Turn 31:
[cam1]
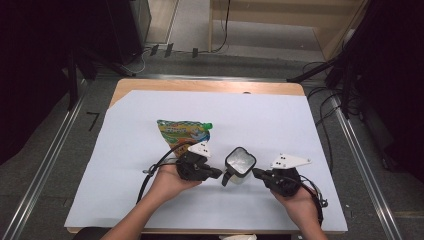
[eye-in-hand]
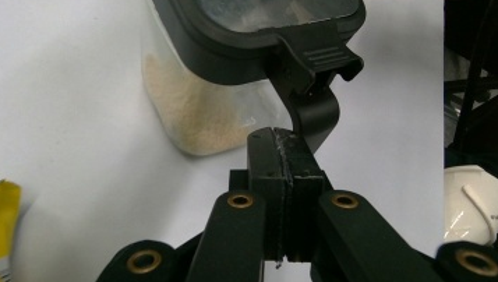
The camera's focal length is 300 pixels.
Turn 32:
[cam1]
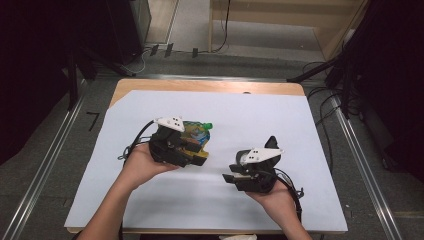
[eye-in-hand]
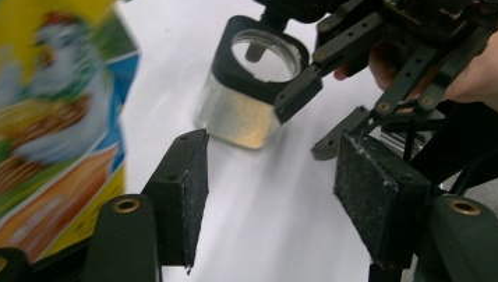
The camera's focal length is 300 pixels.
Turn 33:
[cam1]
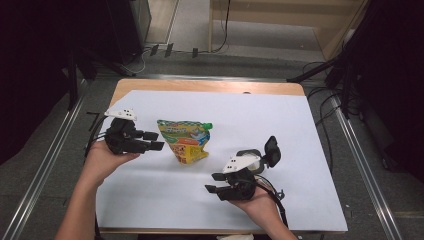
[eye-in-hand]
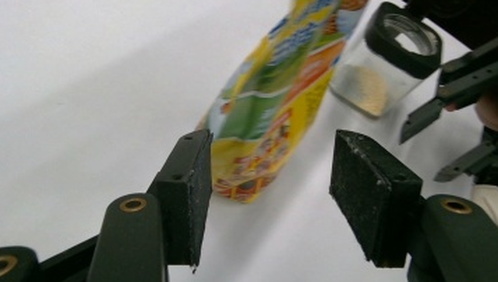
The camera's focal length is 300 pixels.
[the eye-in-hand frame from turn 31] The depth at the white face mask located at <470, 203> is 0.220 m.
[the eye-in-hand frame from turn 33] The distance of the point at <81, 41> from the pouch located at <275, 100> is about 0.216 m.
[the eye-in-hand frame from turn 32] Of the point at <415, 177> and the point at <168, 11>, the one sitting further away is the point at <168, 11>.
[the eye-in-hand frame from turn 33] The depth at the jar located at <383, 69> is 0.288 m.
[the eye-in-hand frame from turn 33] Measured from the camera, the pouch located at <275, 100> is 0.123 m away.
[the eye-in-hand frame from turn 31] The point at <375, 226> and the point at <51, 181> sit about 0.140 m from each other.
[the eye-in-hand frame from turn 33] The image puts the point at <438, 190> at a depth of 0.319 m.
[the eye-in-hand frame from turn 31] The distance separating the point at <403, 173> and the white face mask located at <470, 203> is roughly 0.063 m.
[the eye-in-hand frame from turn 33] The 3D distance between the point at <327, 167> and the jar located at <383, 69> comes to 0.108 m.
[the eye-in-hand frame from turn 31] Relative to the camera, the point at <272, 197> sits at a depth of 0.078 m.
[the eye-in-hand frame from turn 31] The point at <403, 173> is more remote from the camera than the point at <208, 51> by 0.108 m.
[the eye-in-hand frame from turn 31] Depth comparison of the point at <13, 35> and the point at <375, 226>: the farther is the point at <13, 35>.
